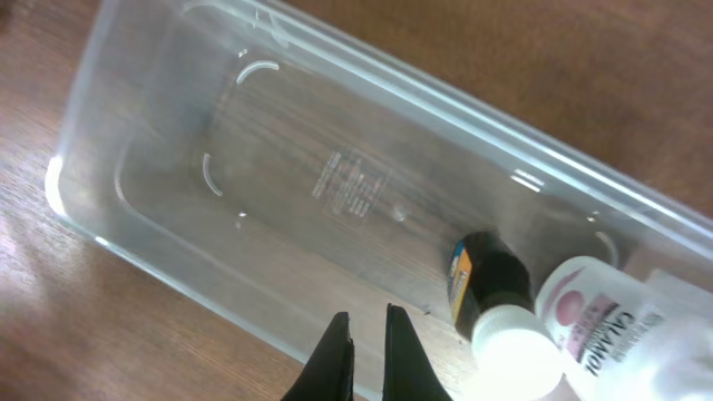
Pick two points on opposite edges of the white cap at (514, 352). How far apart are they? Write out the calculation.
Real size ≈ 3.2 cm
Endpoints: (475, 361), (554, 344)
Size in pixels = sqrt((554 - 475)^2 + (361 - 344)^2) = 81 px
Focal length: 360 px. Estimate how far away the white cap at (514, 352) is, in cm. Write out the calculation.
Distance = focal length * real size / size in pixels = 360 * 3.2 / 81 = 14.2 cm
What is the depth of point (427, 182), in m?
0.240
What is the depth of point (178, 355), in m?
0.284
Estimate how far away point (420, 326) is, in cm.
25.3
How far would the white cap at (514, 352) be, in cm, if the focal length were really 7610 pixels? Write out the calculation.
Distance = focal length * real size / size in pixels = 7610 * 3.2 / 81 = 300.6 cm
